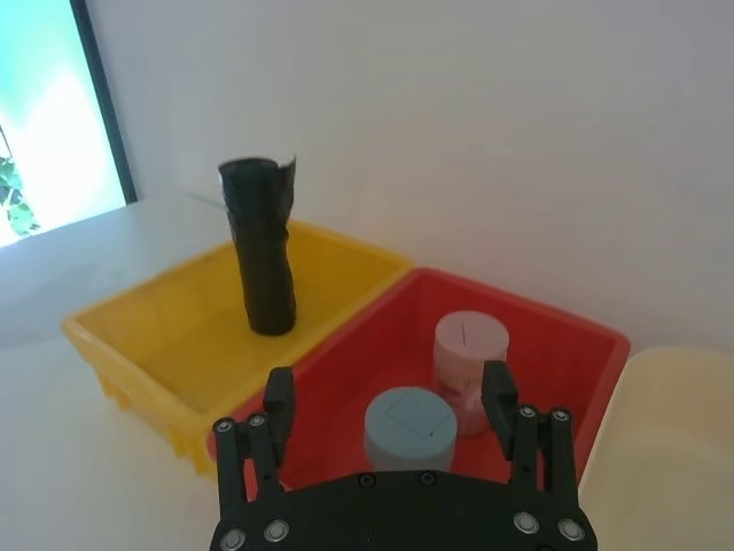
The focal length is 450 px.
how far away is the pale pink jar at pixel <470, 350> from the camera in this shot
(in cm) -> Somewhere near 30.1 centimetres.
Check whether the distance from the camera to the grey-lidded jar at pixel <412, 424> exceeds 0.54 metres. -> No.
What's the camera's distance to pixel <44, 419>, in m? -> Pixel <44, 419> sits about 0.351 metres away.
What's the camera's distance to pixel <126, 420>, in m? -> It's about 0.351 metres away.
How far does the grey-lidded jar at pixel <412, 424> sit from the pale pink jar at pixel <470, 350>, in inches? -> It comes to 3.0 inches.
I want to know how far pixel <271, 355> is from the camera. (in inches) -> Depth: 16.4 inches.
